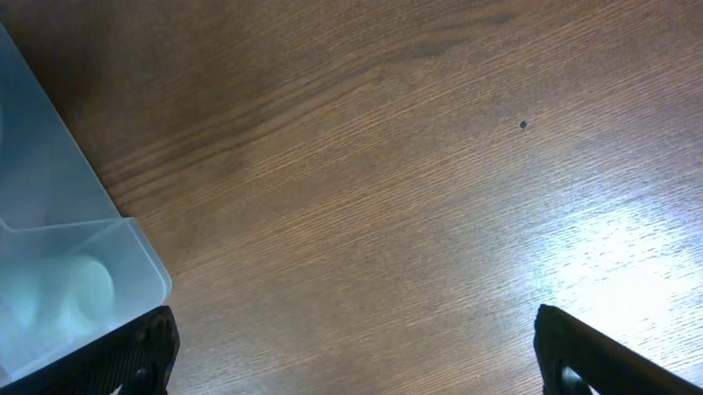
* **estimated depth of point column 502, row 264 (metres):** 0.265
* **range to point column 412, row 376 (metres):** 0.283
* **camera proximity point column 19, row 334 vs point column 560, row 160:** point column 560, row 160
* **measured depth of point column 209, row 281 (metres):** 0.290
* **point column 493, row 319 depth estimate (metres):** 0.271
* **est. distance point column 19, row 334 to point column 58, row 64 (metres):** 0.239
* **point column 58, row 64 depth estimate (metres):** 0.281
